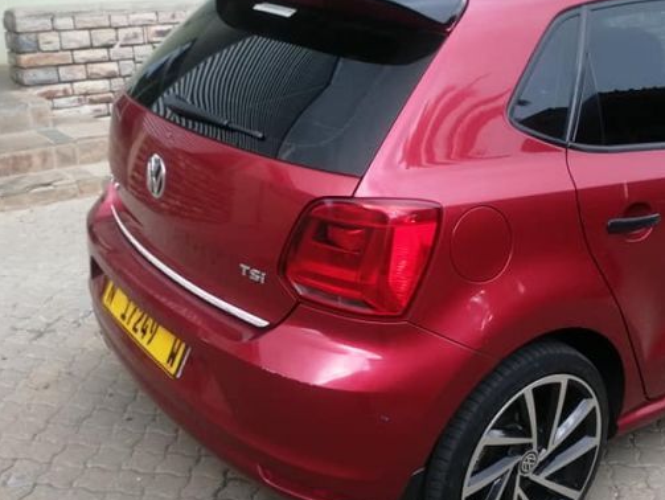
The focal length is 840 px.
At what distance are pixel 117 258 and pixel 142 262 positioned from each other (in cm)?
13

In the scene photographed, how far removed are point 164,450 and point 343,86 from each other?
60.9 inches

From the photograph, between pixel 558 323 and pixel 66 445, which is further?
pixel 66 445

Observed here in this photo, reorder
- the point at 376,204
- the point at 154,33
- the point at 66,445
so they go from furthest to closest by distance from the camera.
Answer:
the point at 154,33 > the point at 66,445 > the point at 376,204

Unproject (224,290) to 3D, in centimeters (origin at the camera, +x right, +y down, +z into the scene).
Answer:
(-28, 11, 224)

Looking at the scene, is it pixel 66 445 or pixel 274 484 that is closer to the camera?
pixel 274 484

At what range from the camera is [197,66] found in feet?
8.32

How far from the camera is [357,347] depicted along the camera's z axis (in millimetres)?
2019

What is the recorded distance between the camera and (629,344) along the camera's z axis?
8.11 feet

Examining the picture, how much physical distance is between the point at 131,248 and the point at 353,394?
100 cm

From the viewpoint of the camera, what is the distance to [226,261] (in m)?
2.22

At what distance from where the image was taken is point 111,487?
283 centimetres

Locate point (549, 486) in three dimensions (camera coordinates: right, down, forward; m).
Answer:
(0.65, 0.70, 2.46)

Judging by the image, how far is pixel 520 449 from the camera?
2360 millimetres

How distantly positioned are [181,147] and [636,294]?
138 cm

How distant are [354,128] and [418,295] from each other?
0.44m

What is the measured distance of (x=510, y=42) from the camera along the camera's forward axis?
7.23 feet

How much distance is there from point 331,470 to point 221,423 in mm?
329

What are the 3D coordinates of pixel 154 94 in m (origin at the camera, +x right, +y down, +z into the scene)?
(-0.54, -0.48, 2.62)

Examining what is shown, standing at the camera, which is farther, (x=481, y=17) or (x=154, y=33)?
(x=154, y=33)

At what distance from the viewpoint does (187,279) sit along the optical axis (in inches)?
93.5

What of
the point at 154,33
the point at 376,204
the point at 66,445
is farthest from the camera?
the point at 154,33

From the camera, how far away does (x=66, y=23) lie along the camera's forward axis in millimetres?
6024
